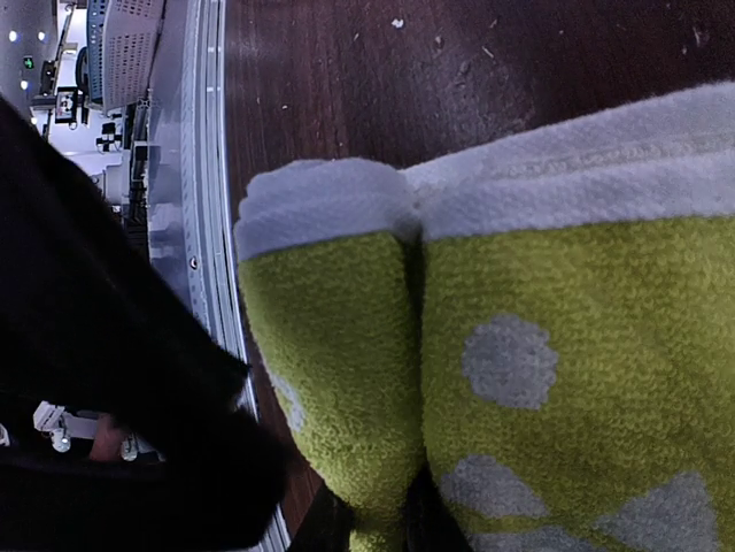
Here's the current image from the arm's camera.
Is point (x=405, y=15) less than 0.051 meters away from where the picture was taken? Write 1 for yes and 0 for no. 0
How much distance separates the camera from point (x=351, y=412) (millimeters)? Point (x=351, y=412) sits about 69 millimeters away.
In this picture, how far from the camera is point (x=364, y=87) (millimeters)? Its depth is about 105 millimeters.
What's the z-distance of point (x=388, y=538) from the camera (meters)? About 0.073 meters.
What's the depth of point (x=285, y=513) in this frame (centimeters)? 20.5 centimeters.
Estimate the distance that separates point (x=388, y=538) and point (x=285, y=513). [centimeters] Roughly 16.9 centimeters in a straight line.
